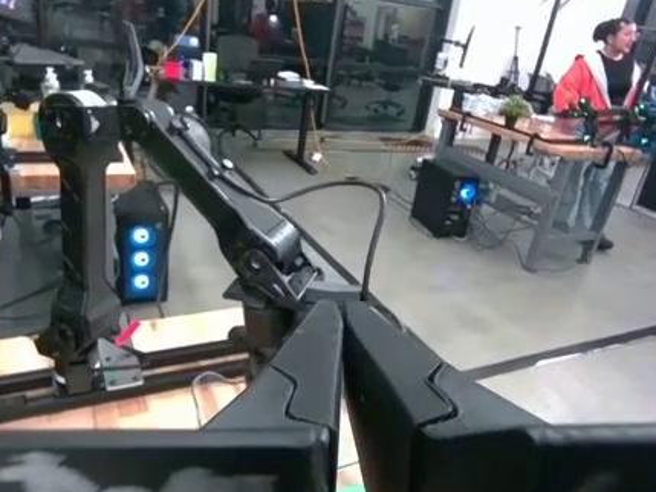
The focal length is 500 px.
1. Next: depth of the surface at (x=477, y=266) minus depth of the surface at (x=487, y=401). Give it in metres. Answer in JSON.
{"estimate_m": 3.32}
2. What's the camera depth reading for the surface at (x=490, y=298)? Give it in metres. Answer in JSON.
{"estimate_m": 3.00}
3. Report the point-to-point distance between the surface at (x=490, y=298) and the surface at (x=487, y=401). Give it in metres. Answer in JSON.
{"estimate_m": 3.09}
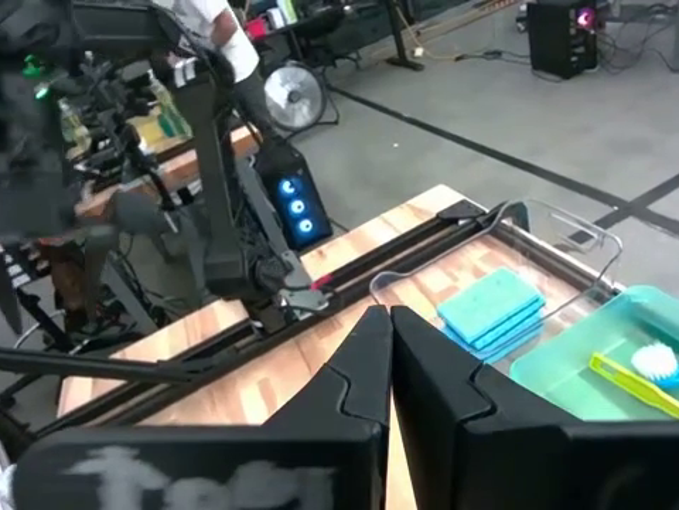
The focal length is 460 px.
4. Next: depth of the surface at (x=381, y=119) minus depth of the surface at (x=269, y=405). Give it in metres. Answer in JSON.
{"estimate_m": 3.13}
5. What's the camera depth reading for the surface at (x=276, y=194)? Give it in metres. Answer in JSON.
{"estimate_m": 2.25}
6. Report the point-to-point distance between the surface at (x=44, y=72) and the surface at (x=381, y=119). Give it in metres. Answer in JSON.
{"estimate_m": 3.55}
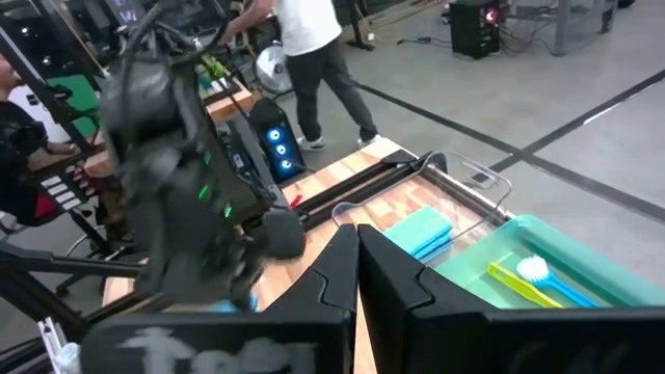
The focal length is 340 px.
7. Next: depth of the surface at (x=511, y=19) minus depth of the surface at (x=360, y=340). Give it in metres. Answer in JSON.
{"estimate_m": 2.77}
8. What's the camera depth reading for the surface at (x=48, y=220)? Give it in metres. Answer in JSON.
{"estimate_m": 1.64}
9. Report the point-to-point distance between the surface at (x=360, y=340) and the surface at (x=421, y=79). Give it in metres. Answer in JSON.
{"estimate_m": 3.20}
